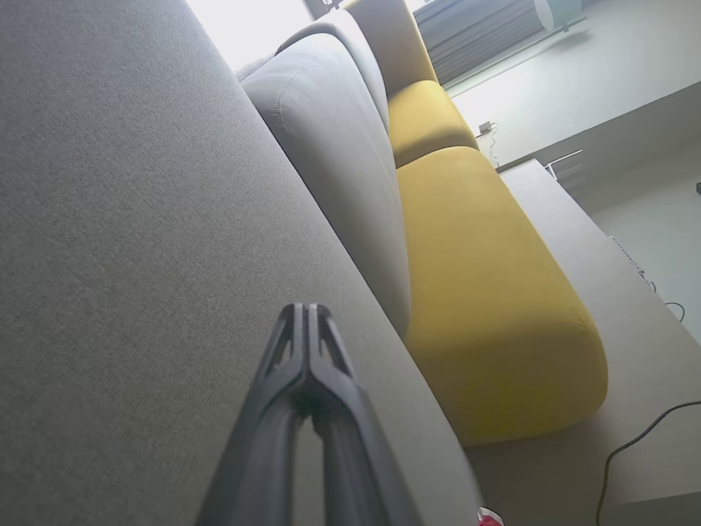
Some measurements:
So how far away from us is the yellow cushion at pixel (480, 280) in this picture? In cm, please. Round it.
94
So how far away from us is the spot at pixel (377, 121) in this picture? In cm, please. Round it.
129
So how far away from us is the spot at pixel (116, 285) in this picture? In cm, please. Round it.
17
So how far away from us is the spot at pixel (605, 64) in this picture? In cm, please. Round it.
216
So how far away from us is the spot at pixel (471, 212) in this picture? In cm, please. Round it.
116
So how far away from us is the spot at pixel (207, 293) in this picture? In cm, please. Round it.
22
